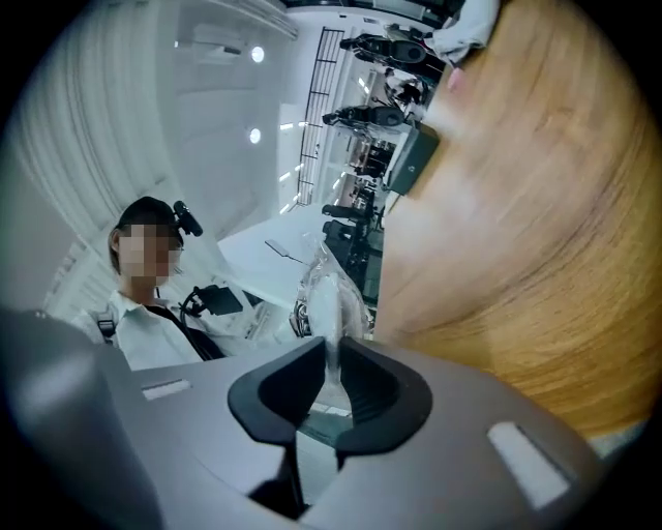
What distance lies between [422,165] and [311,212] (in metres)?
4.405

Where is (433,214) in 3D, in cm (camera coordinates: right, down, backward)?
(21.8, -10.4, -30.3)

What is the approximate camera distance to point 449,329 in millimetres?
167

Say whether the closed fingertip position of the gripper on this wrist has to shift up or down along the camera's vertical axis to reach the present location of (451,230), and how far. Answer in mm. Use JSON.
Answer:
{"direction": "up", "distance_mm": 108}

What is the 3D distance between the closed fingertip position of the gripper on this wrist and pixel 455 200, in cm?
30.8

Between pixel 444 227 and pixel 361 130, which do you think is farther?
pixel 361 130

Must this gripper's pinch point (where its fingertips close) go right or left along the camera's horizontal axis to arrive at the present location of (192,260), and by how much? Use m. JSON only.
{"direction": "left", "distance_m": 2.078}

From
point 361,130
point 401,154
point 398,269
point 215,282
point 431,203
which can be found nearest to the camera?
point 431,203

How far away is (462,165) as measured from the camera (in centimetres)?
22.1

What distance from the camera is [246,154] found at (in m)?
4.414

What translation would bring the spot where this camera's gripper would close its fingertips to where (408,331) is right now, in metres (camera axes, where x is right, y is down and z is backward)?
(0.142, 0.075, -0.152)

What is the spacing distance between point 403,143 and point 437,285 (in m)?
0.587

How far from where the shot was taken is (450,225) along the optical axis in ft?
0.770

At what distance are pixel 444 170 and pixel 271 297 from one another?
7.485 feet

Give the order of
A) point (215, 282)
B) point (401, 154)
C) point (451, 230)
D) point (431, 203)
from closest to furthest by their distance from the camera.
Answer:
point (451, 230), point (431, 203), point (401, 154), point (215, 282)

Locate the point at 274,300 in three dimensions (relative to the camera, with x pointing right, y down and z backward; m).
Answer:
(-0.863, 0.553, -2.132)

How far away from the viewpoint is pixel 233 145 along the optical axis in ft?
12.583

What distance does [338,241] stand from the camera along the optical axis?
3.418 meters

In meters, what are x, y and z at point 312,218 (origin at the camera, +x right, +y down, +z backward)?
(-0.608, -1.212, -4.258)

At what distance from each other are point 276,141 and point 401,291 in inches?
264.45

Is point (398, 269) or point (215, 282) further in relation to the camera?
point (215, 282)

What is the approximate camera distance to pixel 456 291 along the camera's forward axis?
0.589 ft

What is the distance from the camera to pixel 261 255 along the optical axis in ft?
10.174

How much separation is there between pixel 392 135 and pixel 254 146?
200.72 inches

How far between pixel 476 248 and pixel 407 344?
19.1cm

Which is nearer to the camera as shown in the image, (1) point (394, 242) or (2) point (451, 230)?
(2) point (451, 230)

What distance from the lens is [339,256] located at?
3.142 metres
